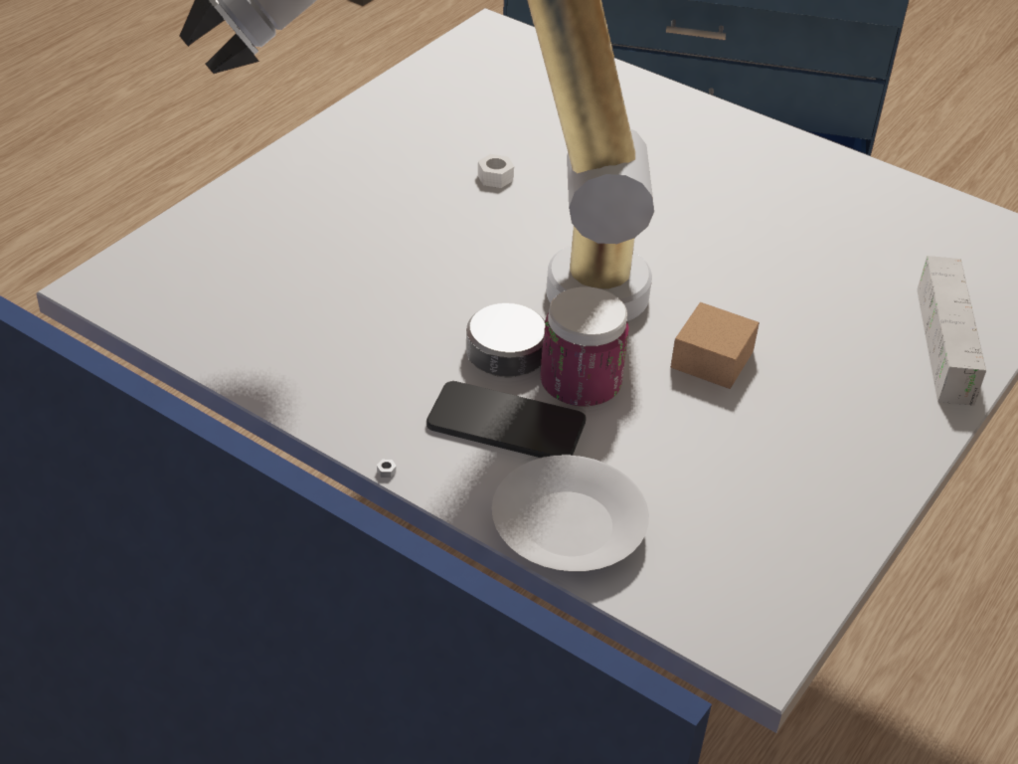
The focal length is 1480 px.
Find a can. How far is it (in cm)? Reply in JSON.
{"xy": [505, 340], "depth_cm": 150.9}
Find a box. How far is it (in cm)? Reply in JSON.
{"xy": [714, 344], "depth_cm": 151.0}
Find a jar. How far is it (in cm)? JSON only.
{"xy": [584, 346], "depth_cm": 143.7}
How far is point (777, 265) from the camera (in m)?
1.68
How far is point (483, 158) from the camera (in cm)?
177.9
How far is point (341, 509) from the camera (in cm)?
103.3
